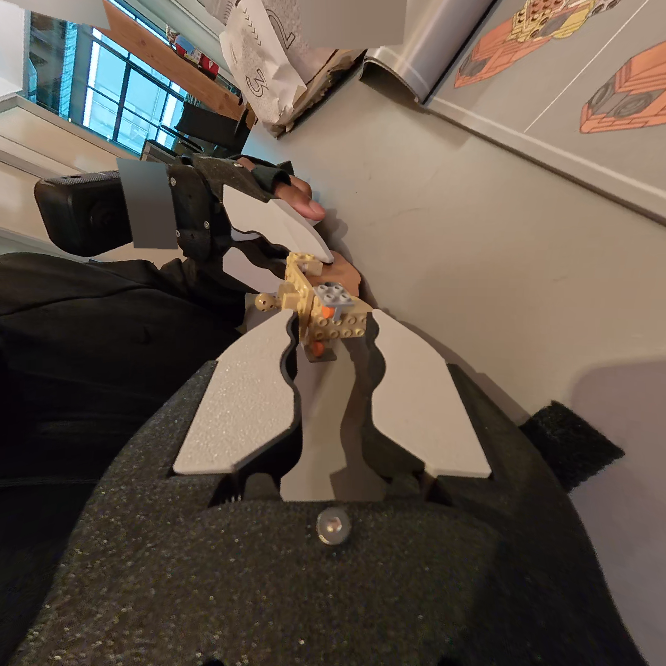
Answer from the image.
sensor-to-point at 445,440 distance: 6.9 cm.
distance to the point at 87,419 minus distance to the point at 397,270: 6.4 cm.
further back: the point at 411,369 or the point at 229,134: The point at 229,134.
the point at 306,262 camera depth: 16.1 cm.
